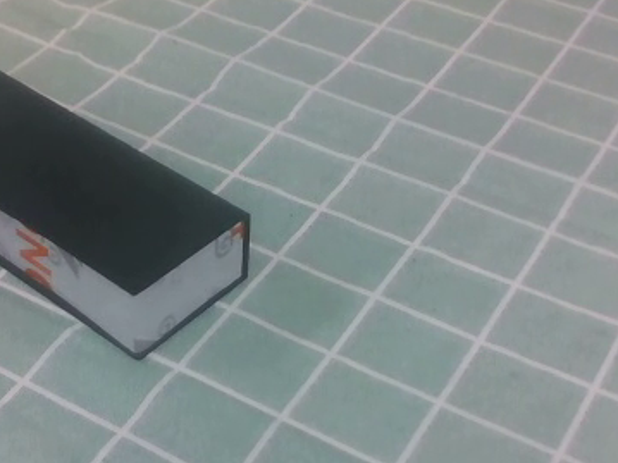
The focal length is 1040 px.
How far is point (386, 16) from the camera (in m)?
0.61
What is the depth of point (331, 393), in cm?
41.8
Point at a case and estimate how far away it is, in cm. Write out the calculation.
Position in the image: (57, 202)
Endpoints: (5, 268), (101, 129)
Size in the image = sqrt((101 - 5)^2 + (268 - 129)^2) = 169 px
Physical size: about 7.6 cm
Depth = focal length * physical size / size in the image = 1040 * 7.6 / 169 = 46.8 cm
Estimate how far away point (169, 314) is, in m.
0.42
